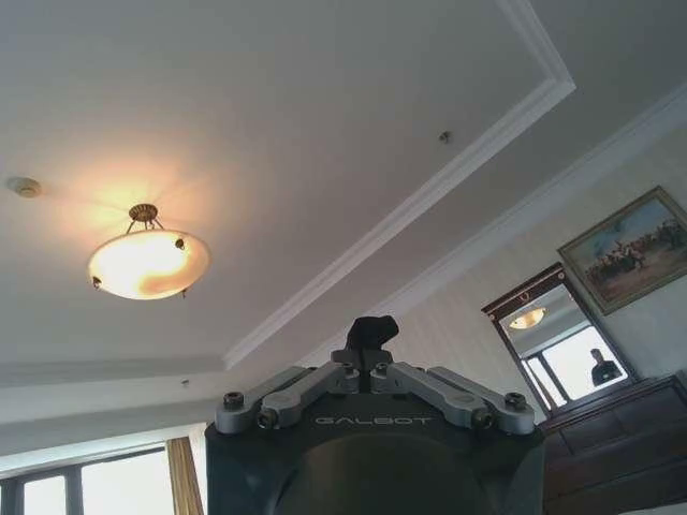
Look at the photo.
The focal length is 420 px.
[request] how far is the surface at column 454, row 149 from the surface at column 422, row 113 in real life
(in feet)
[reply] 1.7 feet
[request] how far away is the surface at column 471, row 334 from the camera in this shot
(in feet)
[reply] 12.3 feet
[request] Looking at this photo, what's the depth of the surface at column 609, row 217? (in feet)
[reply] 10.4 feet
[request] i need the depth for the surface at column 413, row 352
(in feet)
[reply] 13.5 feet
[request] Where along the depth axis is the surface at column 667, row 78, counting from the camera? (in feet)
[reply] 9.2 feet
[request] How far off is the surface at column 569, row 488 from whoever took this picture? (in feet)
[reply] 8.8 feet
